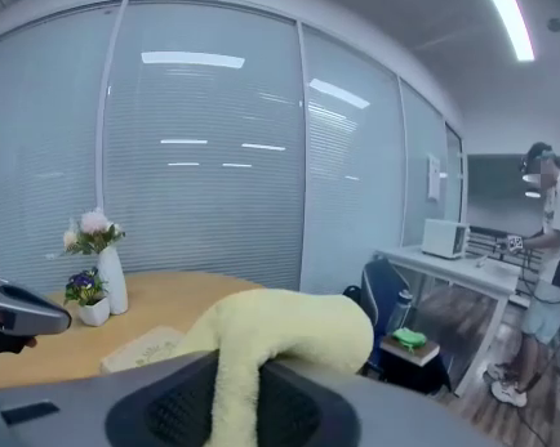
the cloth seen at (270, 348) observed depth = 3.2 inches.
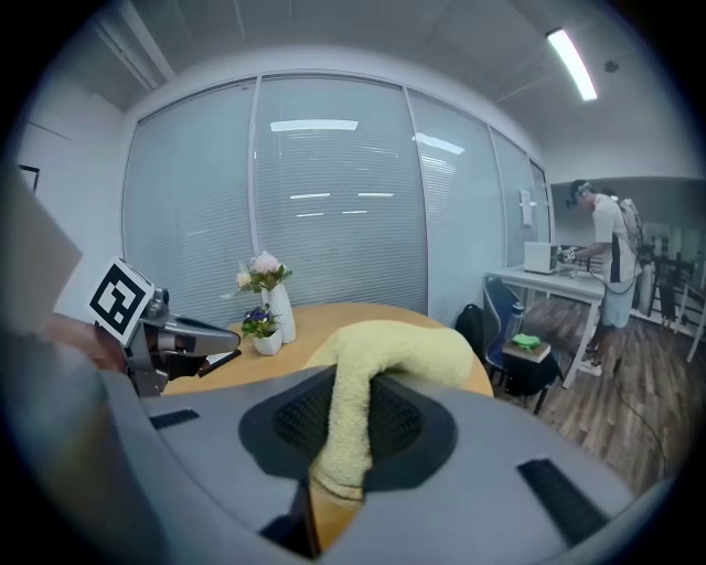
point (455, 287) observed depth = 50.2 inches.
